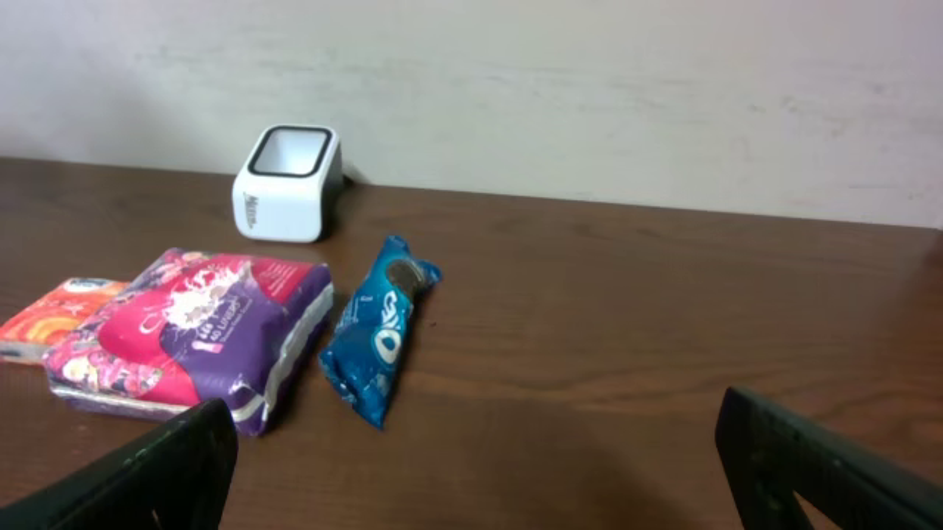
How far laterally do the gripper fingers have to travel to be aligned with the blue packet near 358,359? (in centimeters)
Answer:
About 6.8cm left, I think.
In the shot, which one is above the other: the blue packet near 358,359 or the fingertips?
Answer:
The blue packet near 358,359 appears above the fingertips in the shot.
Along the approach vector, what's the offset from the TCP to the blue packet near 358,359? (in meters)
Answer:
Estimated 0.173m.
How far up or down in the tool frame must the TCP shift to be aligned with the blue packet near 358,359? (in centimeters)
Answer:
Shift 10.7cm down.
